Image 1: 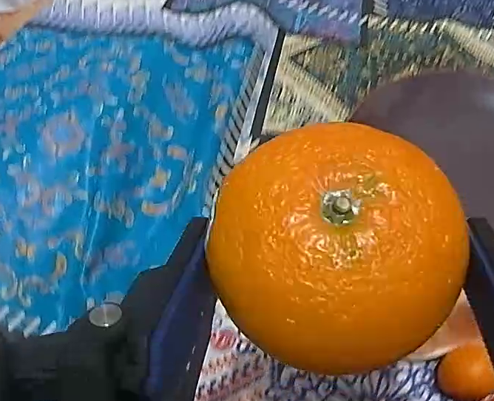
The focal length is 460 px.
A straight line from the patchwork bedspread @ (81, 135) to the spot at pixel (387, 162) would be 23.4 cm long.
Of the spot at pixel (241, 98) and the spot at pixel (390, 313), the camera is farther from the spot at pixel (241, 98).
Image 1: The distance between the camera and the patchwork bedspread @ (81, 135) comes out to 28.1 cm.
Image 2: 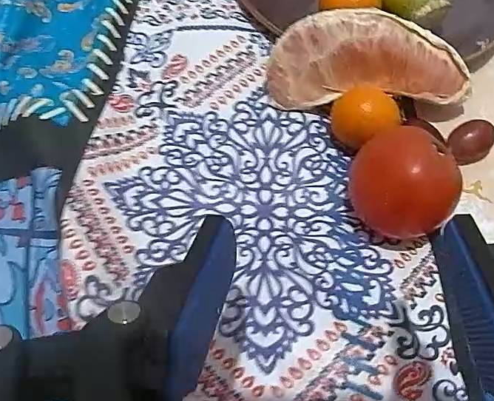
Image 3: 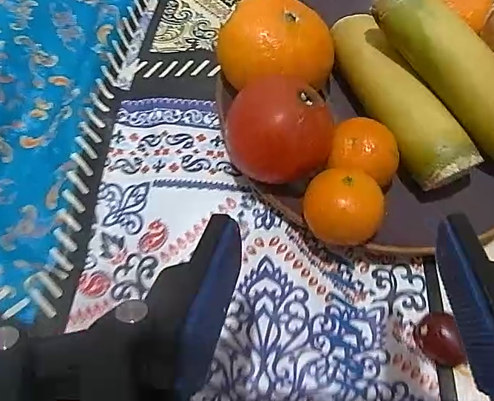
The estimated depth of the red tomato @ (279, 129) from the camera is 18.4 cm.
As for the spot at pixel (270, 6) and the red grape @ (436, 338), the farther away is the spot at pixel (270, 6).
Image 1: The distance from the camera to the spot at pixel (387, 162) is 9.5 cm.
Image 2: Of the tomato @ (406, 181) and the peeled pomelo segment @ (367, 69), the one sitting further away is the peeled pomelo segment.
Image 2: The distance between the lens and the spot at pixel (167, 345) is 7.8 cm.
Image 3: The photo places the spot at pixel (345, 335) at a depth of 19.0 cm.
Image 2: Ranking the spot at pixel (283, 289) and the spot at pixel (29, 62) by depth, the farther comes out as the spot at pixel (29, 62).
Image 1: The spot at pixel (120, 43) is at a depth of 34.9 cm.
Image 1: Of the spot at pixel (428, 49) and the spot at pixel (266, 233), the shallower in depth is the spot at pixel (266, 233).
